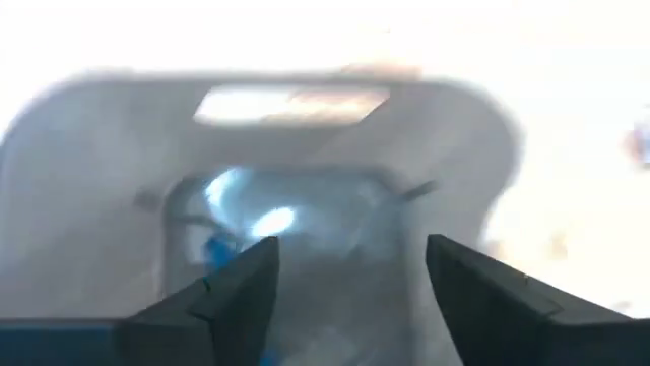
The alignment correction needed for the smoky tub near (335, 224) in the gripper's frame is 0.01 m left and 0.02 m down.
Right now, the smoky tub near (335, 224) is 0.06 m from the gripper tips.
